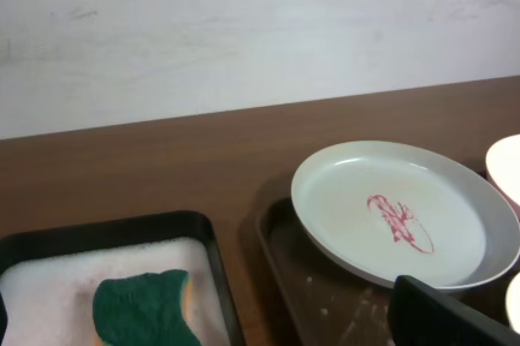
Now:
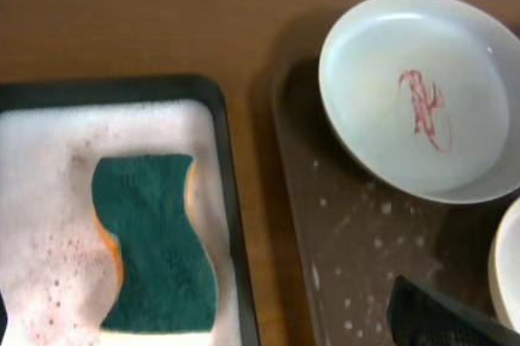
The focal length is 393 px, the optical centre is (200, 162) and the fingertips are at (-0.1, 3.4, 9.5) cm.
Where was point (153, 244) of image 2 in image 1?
out of view
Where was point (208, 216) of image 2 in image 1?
[209, 332]
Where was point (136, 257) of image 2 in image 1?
out of view
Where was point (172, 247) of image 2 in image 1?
out of view
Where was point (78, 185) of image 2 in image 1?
[81, 317]
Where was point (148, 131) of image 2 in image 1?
[148, 265]
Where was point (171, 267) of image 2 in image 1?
out of view
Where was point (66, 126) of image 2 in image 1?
[73, 269]
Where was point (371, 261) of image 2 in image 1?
out of view
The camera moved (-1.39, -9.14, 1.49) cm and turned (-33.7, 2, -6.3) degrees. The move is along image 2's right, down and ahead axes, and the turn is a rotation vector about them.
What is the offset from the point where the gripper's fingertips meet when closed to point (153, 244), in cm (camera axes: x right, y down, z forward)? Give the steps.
Same point in image 1: out of view, so can't triangulate
Estimated depth ≈ 24.9 cm
Right of the camera = (x - centre x) × depth / focal length = (153 - 200) × 24.9 / 393 = -3.0 cm
Down from the camera = (y - centre y) × depth / focal length = (244 - 162) × 24.9 / 393 = 5.2 cm
Offset = (right, down, depth) - fingertips = (-3.0, 5.2, 24.9) - (-0.1, 3.4, 9.5) = (-2.9, 1.8, 15.4) cm
Between the fingers? no
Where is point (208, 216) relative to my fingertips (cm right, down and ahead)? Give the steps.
Same point in image 1: (209, 332)
Lens distortion: small
Corrected for the turn = (209, 332) rotated by (33.7, -2, 6.3) degrees = (190, 90)
Disparity in y = 90 - 216 = -126 px
Pixels from centre = 90 - 162 = -72 px
Depth = (focal length × move down - pixels from centre × move ahead) / disparity = (393 × (-9.14) - (-72) × 1.49) / (-126) = (-3592.02 - (-107.28)) / (-126) = -3484.74 / (-126) = 27.7 cm
Right of the camera = (x - centre x) × depth / focal length = (208 - 200) × 27.7 / 393 = 0.6 cm
Down from the camera = (y - centre y) × depth / focal length = (216 - 162) × 27.7 / 393 = 3.8 cm
Offset = (right, down, depth) - fingertips = (0.6, 3.8, 27.7) - (-0.1, 3.4, 9.5) = (0.7, 0.4, 18.2) cm
Between the fingers? no
